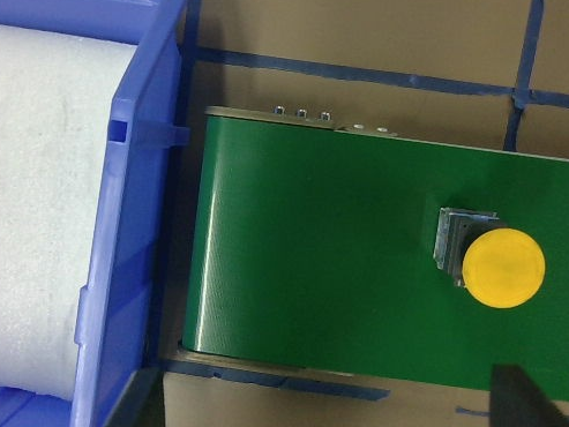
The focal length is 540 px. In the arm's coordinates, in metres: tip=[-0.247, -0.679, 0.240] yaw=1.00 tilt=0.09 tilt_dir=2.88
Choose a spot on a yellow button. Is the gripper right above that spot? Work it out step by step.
Yellow button: pixel (502, 268)
Going straight down, the gripper lands at: (311, 273)
Gap right in the picture ≈ 0.093 m
Gap up in the picture ≈ 0.014 m
Picture right, in the arm's axes = (cos(yaw), sin(yaw)) = (cos(1.00), sin(1.00)) = (0.540, 0.841)
Picture up, in the arm's axes = (-sin(yaw), cos(yaw)) = (-0.841, 0.540)
Move = gap right × picture right + gap up × picture up = 0.093 × (0.540, 0.841) + 0.014 × (-0.841, 0.540) = (0.038, 0.086) m
Target = tip + move = (-0.247, -0.679) + (0.038, 0.086) = (-0.209, -0.593) m
Length of the move = √(0.038² + 0.086²) = 0.094 m
Lined up (within 0.02 m)? 0.094 ≥ 0.02, so no
